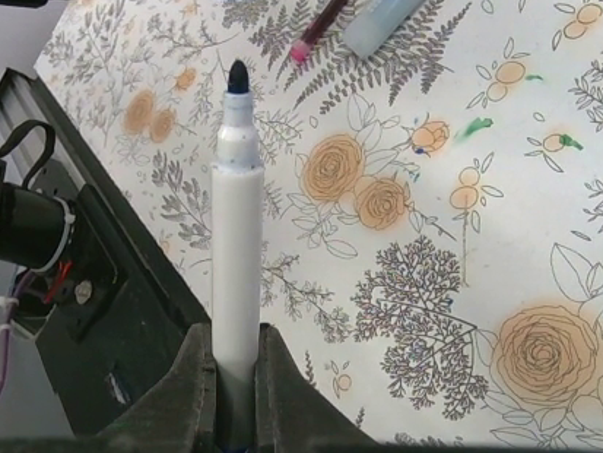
Say the depth of the surface at (102, 126).
A. 0.496 metres
B. 0.130 metres
C. 0.254 metres
A

How far off is the surface at (50, 78) from whoever took this picture?
A. 0.847 metres
B. 1.194 metres
C. 0.601 metres
D. 1.683 metres
C

Report the depth value at the surface at (370, 218).
A. 0.155 metres
B. 0.560 metres
C. 1.063 metres
D. 0.295 metres
D

I need the actual distance from the surface at (253, 398) to the surface at (484, 402), not the on-screen one.
A. 0.329 metres
B. 0.150 metres
C. 0.718 metres
B

Is the surface at (85, 285) more than 0.2 metres from where the picture was taken?
A. No
B. Yes
B

